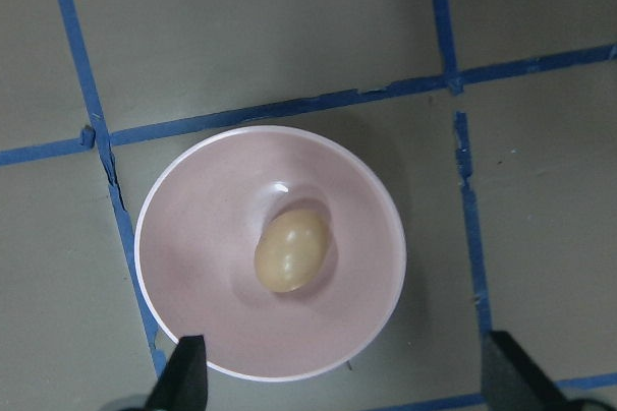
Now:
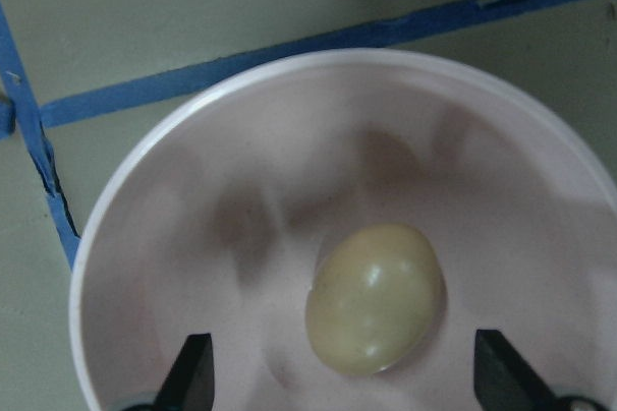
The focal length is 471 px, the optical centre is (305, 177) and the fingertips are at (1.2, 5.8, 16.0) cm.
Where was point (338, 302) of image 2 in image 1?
[271, 249]
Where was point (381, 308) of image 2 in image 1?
[293, 252]
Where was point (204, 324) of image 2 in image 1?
[198, 262]
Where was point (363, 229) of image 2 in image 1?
[287, 211]
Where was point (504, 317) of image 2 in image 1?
[359, 261]
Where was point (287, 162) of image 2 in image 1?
[248, 173]
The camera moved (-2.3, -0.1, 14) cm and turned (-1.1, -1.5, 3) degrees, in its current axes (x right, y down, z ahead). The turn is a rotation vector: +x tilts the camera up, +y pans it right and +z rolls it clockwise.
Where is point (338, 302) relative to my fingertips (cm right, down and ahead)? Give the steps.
Same point in image 1: (271, 249)
Lens distortion: small
Corrected for the turn = (271, 249) rotated by (1.1, 1.5, -3) degrees = (287, 241)
Shift in y = 241 - 302 = -61 px
Pixels from centre = 241 - 177 = 64 px
Depth = (focal length * move down - pixels from centre * move ahead) / shift = (471 * (-0.1) - 64 * 14) / (-61) = (-47.1 - 896) / (-61) = -943.1 / (-61) = 15.5 cm
Right of the camera = (x - centre x) * depth / focal length = (338 - 305) * 15.5 / 471 = 1.1 cm
Down from the camera = (y - centre y) * depth / focal length = (302 - 177) * 15.5 / 471 = 4.1 cm
Offset = (right, down, depth) - fingertips = (1.1, 4.1, 15.5) - (1.2, 5.8, 16.0) = (-0.1, -1.7, -0.5) cm
Between the fingers? maybe
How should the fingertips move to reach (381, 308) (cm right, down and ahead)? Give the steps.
Same point in image 1: (293, 252)
Lens distortion: small
Corrected for the turn = (293, 252) rotated by (1.1, 1.5, -3) degrees = (309, 243)
Shift in x = 309 - 381 = -72 px
Pixels from centre = 309 - 305 = 4 px
Depth = (focal length * move right - pixels from centre * move ahead) / shift = (471 * (-2.3) - 4 * 14) / (-72) = (-1083.3 - 56) / (-72) = -1139.3 / (-72) = 15.8 cm
Right of the camera = (x - centre x) * depth / focal length = (381 - 305) * 15.8 / 471 = 2.5 cm
Down from the camera = (y - centre y) * depth / focal length = (308 - 177) * 15.8 / 471 = 4.4 cm
Offset = (right, down, depth) - fingertips = (2.5, 4.4, 15.8) - (1.2, 5.8, 16.0) = (1.3, -1.4, -0.2) cm
Between the fingers? maybe
